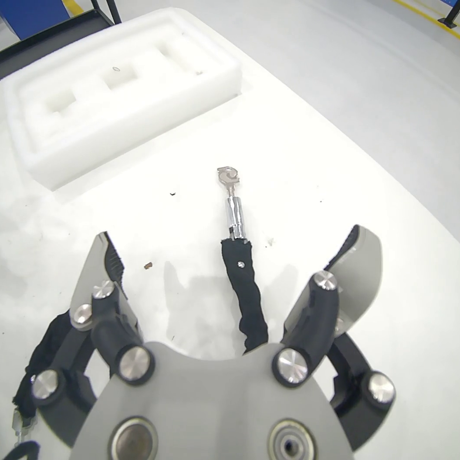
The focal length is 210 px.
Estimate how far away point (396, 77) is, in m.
1.17
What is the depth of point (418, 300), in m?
0.20
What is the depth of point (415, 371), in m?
0.18
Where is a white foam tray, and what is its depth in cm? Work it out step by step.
Location: (123, 85)
Edges: (12, 141), (211, 40)
Apparent size = sqrt((211 - 12)^2 + (141 - 40)^2) = 223 px
Actual size: about 29.7 cm
Distance = focal length * actual size / apparent size = 210 * 29.7 / 223 = 28.0 cm
